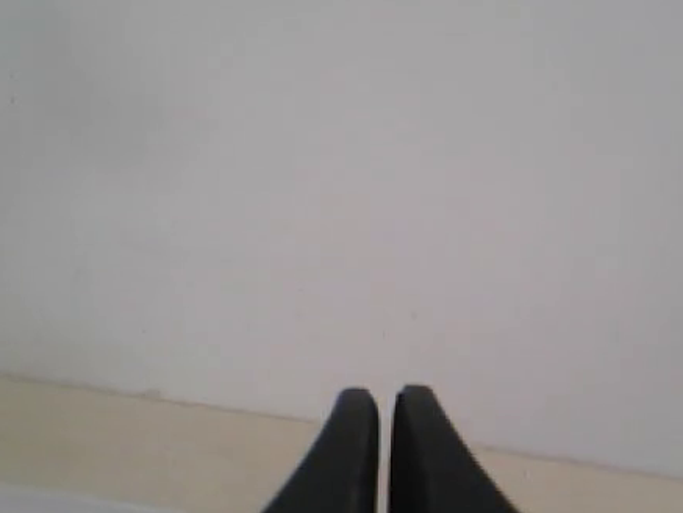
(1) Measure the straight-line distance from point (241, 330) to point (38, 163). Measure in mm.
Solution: About 224 millimetres.
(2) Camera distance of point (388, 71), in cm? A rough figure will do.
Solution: About 60 centimetres.
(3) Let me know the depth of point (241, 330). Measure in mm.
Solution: About 714 millimetres.
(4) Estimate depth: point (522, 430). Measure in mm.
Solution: About 714 millimetres.
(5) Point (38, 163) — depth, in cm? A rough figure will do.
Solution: About 67 centimetres.
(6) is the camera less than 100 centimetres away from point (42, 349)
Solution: Yes.
